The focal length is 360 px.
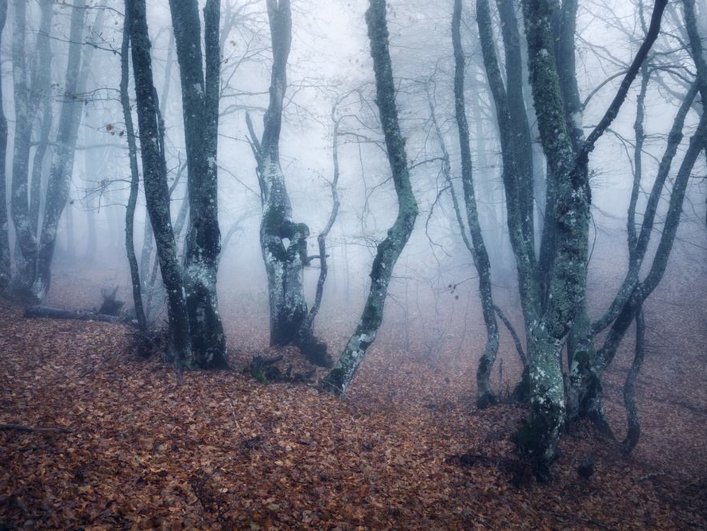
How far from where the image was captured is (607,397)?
31.1ft

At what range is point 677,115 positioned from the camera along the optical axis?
761 cm

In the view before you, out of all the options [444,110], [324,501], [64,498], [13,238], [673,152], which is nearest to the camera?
[64,498]

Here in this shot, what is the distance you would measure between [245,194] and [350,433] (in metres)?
28.9

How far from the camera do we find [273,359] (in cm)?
801

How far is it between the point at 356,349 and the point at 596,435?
495 centimetres

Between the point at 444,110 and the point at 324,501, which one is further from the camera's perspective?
the point at 444,110

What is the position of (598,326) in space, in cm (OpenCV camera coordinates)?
(563, 139, 806)

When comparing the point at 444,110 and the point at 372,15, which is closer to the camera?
the point at 372,15

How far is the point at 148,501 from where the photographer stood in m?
3.58

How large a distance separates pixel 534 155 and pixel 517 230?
36.2ft

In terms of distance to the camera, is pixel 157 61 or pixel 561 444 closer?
pixel 561 444

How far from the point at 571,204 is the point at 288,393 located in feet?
18.8

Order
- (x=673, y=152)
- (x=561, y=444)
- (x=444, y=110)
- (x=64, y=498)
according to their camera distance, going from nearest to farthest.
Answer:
1. (x=64, y=498)
2. (x=561, y=444)
3. (x=673, y=152)
4. (x=444, y=110)

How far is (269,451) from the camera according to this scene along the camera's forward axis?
15.7ft

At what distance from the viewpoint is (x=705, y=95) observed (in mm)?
6183

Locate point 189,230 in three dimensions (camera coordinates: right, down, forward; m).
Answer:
(-3.29, -0.70, 7.29)

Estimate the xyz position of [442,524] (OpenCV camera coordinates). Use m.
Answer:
(1.07, 3.09, 4.24)

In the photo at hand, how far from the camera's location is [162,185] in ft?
21.4

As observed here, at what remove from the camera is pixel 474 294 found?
1968cm

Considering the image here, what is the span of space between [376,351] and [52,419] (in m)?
10.2

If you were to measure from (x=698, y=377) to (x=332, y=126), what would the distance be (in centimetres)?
1483

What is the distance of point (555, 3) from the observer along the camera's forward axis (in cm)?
823
